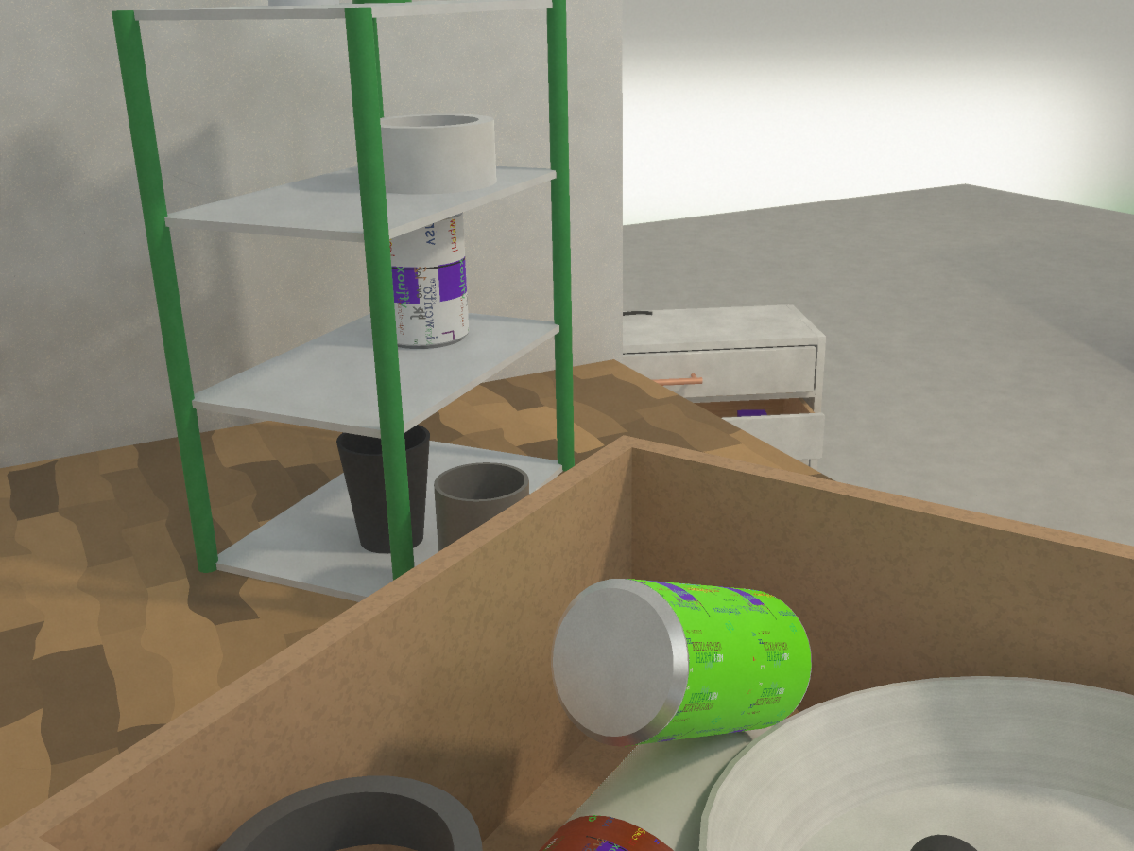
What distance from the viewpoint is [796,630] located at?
20.43 inches

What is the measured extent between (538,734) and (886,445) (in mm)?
2357

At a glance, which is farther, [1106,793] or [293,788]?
[1106,793]

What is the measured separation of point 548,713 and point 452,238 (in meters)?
0.430

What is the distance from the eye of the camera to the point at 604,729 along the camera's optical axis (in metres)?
0.445

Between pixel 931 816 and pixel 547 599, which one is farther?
pixel 547 599

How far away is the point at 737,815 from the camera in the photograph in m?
0.484

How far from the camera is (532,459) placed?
1050 millimetres

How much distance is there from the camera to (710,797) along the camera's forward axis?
478 mm

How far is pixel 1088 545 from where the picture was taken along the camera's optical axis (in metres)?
0.522

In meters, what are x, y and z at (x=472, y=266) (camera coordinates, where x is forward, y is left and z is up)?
(1.223, 0.103, 0.173)

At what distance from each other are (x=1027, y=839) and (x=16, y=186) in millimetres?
943

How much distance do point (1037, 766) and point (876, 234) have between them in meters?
4.896

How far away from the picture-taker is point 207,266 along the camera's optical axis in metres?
1.097

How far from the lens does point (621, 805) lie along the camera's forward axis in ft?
1.578

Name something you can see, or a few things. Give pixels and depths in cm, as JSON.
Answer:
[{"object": "can", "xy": [677, 661], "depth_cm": 43.2}]

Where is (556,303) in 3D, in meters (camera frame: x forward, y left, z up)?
(0.981, 0.009, 0.106)

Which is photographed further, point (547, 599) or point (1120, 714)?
point (547, 599)
